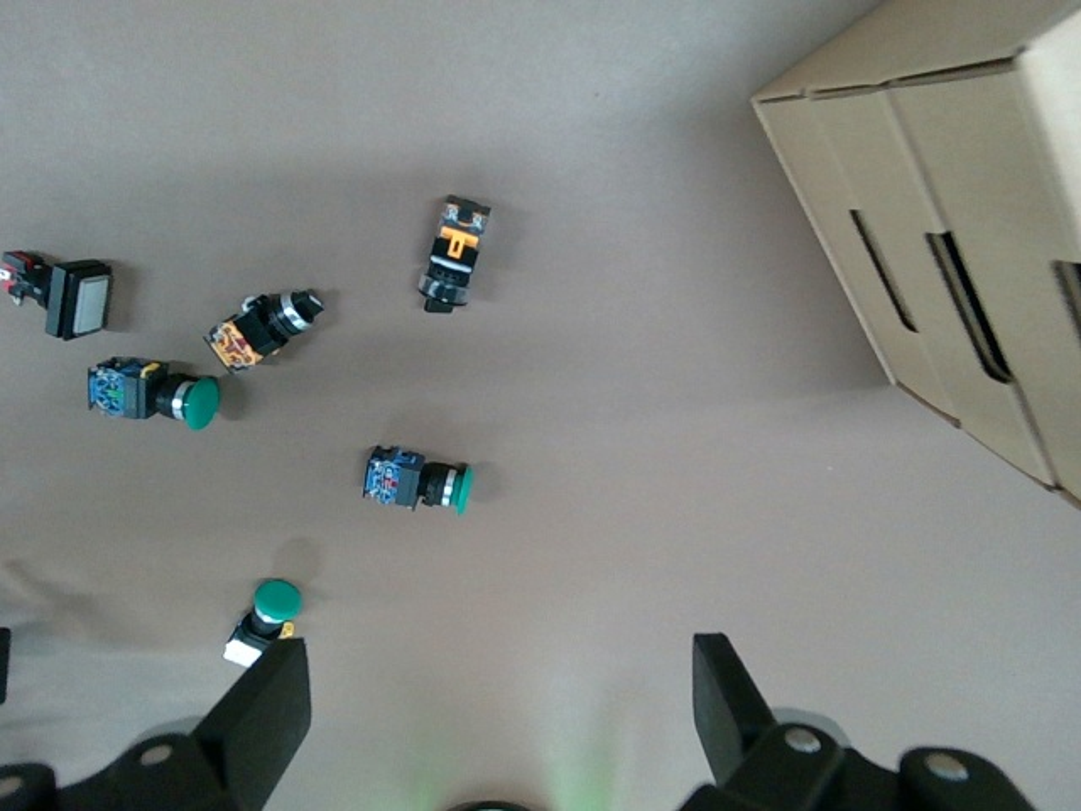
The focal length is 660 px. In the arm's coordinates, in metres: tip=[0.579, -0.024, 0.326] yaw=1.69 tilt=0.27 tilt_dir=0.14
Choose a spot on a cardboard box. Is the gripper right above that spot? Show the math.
Cardboard box: pixel (924, 130)
Where the gripper would land: (520, 319)
Gap right in the picture ≈ 0.168 m
Gap up in the picture ≈ 0.121 m
Picture right, in the arm's axes = (cos(yaw), sin(yaw)) = (cos(1.69), sin(1.69)) = (-0.119, 0.993)
Picture up, in the arm's axes = (-sin(yaw), cos(yaw)) = (-0.993, -0.119)
Move = gap right × picture right + gap up × picture up = 0.168 × (-0.119, 0.993) + 0.121 × (-0.993, -0.119) = (-0.140, 0.152) m
Target = tip + move = (0.579, -0.024) + (-0.140, 0.152) = (0.439, 0.128) m
Length of the move = √((-0.140)² + 0.152²) = 0.207 m
Lined up (within 0.02 m)? 0.207 ≥ 0.02, so no
